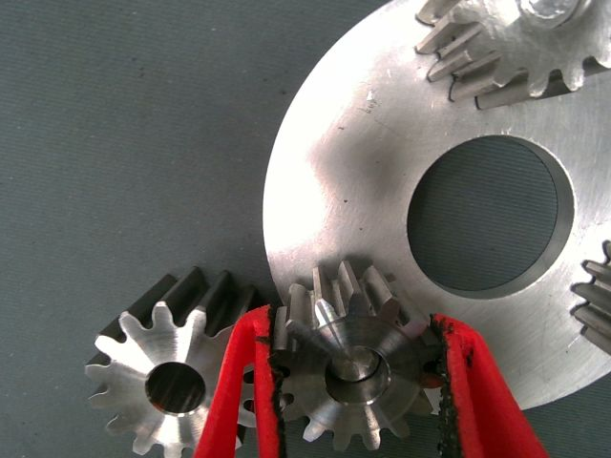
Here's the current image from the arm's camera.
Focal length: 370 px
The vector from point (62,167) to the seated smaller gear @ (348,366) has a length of 10.5 centimeters.
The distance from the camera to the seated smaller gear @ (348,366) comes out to 9.2 centimeters.
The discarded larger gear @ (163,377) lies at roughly 10.3 centimeters from the camera.
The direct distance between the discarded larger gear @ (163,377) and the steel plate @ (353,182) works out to 7.6 centimeters.
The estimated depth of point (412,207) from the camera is 12.3 centimeters.
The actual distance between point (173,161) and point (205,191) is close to 1.3 centimeters.
